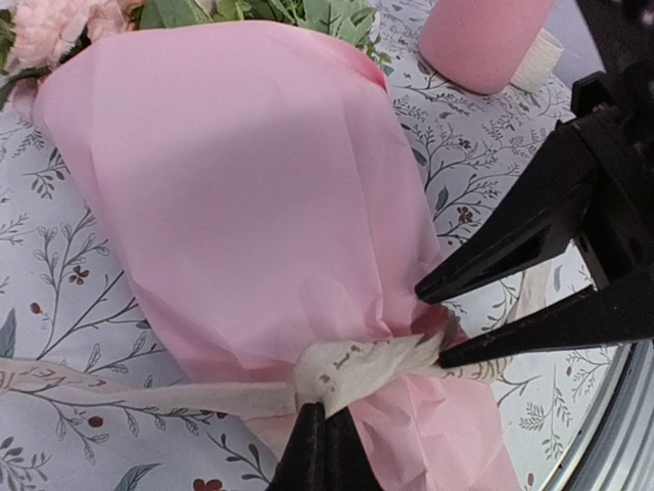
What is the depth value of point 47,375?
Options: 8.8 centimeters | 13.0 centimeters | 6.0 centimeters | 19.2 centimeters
13.0 centimeters
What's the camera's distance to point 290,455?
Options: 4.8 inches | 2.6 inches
2.6 inches
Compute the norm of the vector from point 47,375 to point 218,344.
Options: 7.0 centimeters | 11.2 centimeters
11.2 centimeters
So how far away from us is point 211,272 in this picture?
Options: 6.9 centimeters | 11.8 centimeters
11.8 centimeters
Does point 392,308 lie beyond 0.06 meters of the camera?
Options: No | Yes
Yes
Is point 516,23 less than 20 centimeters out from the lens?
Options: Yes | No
No
